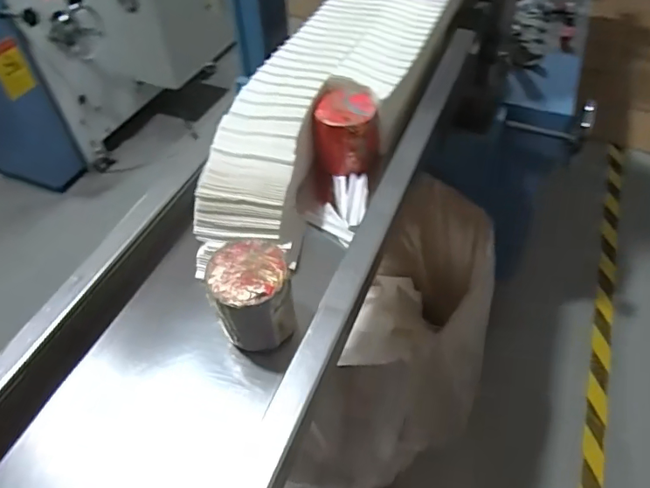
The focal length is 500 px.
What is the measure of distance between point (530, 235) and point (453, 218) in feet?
1.433

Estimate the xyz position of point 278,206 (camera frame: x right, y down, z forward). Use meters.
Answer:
(-0.055, -0.044, 0.602)

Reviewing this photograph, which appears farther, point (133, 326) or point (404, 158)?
point (404, 158)

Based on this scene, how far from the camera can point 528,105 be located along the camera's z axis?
113.1 cm

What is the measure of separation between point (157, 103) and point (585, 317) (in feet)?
6.298

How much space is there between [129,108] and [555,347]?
190.1 centimetres

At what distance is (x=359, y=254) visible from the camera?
1.887ft

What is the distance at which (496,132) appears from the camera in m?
1.071

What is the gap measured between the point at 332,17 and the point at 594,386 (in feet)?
4.137

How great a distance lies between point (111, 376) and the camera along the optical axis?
1.855ft

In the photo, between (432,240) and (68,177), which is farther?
(68,177)

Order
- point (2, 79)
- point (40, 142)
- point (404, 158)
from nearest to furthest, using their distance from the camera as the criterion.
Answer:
point (404, 158) < point (2, 79) < point (40, 142)

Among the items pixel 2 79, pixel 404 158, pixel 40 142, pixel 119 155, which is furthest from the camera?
pixel 119 155

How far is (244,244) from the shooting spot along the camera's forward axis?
21.01 inches

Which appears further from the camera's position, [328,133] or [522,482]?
[522,482]

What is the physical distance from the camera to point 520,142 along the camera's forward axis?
1.077 meters

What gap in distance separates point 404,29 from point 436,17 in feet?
0.221

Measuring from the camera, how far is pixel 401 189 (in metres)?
0.641

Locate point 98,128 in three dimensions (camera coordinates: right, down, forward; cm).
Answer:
(-92.4, -47.0, 212.7)

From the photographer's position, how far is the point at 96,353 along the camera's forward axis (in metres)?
0.573

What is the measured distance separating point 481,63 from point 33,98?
1.602 m

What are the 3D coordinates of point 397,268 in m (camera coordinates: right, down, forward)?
(0.205, 0.068, 1.414)

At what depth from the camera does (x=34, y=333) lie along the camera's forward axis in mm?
535
